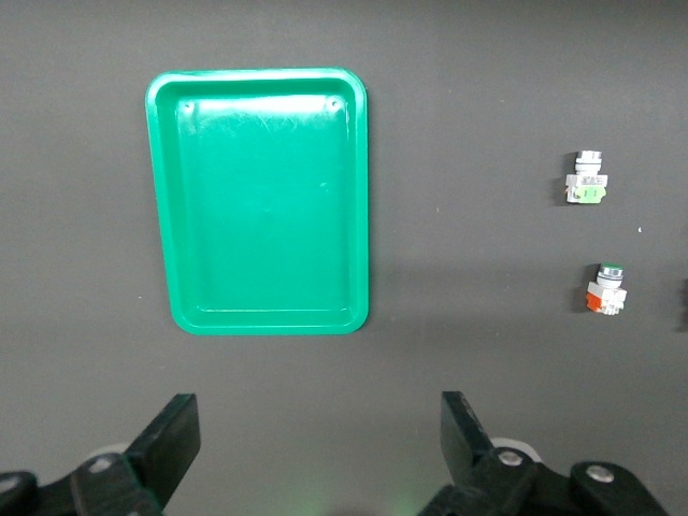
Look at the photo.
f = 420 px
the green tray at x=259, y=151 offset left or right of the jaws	10 centimetres left.
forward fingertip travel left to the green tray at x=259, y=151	39 centimetres.
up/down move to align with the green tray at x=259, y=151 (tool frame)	17 centimetres up.
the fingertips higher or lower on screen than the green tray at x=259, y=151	Lower.
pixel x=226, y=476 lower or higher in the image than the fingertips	Lower.
